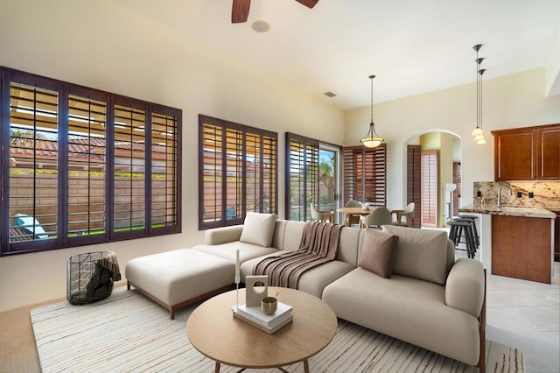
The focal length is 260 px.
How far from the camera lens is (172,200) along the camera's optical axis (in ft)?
11.9

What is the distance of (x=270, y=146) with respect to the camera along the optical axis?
507 cm

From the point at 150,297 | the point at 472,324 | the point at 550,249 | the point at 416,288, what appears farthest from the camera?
the point at 550,249

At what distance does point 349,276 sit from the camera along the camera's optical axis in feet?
7.97

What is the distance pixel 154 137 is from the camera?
11.3 feet

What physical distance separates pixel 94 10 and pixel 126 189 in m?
2.02

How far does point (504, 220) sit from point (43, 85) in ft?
18.7

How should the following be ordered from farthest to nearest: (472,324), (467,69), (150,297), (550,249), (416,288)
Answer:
(467,69) → (550,249) → (150,297) → (416,288) → (472,324)

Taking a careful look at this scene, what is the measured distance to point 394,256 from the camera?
239 cm

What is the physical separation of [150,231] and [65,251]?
34.0 inches

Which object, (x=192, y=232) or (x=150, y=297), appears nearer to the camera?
(x=150, y=297)

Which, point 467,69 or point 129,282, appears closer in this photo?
point 129,282

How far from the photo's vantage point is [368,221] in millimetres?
4191

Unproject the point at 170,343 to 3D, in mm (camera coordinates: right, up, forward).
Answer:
(-841, -1203, 2018)

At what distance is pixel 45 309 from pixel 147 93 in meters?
2.57

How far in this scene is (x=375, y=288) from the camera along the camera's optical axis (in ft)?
6.94

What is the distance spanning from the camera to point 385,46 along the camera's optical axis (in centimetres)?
384

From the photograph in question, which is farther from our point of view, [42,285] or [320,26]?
[320,26]

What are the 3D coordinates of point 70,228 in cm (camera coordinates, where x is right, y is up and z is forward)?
(-221, -45, 278)

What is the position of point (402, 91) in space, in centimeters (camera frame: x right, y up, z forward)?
(266, 206, 571)

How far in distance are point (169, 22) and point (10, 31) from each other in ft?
5.20

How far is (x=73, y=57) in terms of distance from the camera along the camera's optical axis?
110 inches

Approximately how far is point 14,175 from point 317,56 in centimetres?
401
